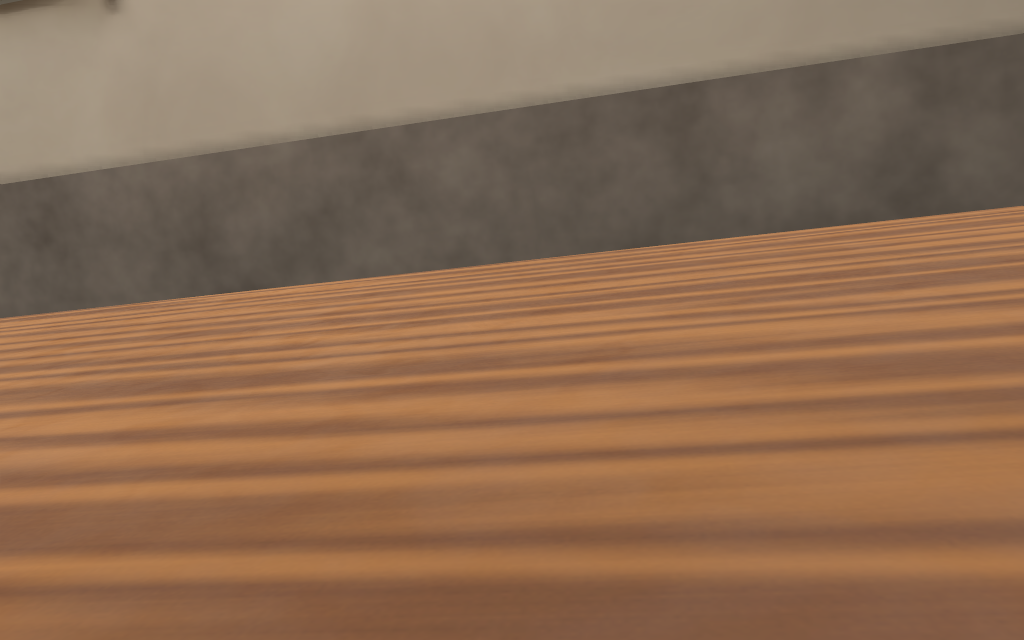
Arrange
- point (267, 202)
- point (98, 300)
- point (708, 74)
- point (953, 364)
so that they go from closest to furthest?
point (953, 364) < point (708, 74) < point (267, 202) < point (98, 300)

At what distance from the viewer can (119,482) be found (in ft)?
0.987

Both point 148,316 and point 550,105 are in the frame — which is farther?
point 550,105

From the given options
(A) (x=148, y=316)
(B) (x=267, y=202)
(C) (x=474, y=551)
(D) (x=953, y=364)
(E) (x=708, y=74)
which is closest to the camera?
(C) (x=474, y=551)

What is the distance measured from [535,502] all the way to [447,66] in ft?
4.931

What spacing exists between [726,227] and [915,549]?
1412 mm

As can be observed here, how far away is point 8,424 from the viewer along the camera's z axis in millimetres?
427

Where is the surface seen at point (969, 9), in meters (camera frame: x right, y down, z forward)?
(0.860, -0.583, 1.429)

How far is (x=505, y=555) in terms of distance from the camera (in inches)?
7.90

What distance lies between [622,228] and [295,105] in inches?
30.22

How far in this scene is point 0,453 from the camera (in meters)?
0.367

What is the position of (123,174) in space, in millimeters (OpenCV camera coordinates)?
(-878, -329, 1720)

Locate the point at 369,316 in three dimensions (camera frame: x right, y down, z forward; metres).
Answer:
(-0.124, -0.003, 0.662)

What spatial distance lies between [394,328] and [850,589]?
45.1 cm

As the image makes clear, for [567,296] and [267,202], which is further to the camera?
[267,202]

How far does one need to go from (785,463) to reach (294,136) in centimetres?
162.4

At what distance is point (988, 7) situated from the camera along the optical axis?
4.670 feet

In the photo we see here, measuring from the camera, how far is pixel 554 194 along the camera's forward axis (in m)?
1.571

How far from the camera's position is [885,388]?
0.970 ft

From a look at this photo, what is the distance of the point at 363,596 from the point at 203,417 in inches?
9.12

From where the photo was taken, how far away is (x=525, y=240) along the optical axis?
5.247 ft

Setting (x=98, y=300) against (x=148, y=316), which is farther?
(x=98, y=300)

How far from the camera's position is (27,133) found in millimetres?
1794
